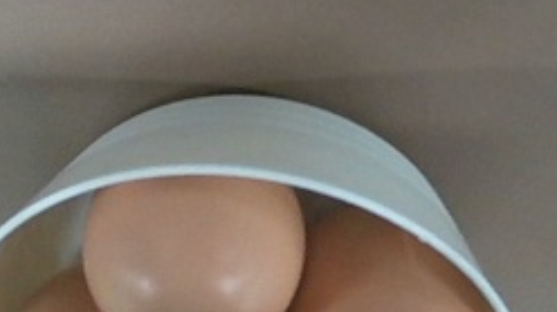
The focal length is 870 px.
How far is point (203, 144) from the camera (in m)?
0.15
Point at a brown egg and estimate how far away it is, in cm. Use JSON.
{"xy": [192, 257], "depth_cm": 14.7}
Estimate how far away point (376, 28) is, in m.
0.18
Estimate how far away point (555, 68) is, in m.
0.18
